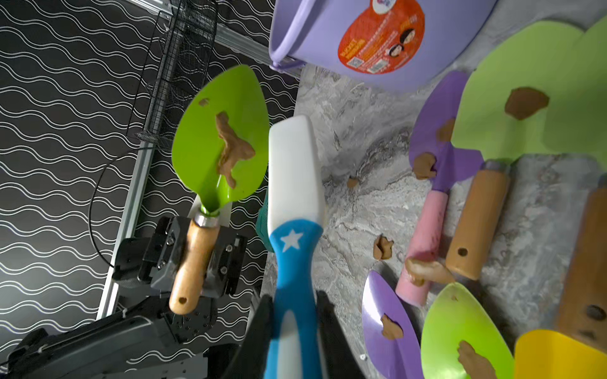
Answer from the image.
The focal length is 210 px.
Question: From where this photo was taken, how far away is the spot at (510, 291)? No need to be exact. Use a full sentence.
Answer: The distance from the camera to the spot at (510, 291) is 157 mm.

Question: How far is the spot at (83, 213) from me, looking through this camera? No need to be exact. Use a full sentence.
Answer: The image puts the spot at (83, 213) at a depth of 532 mm.

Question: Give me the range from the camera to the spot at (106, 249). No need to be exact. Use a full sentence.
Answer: In camera coordinates, the spot at (106, 249) has a depth of 550 mm.

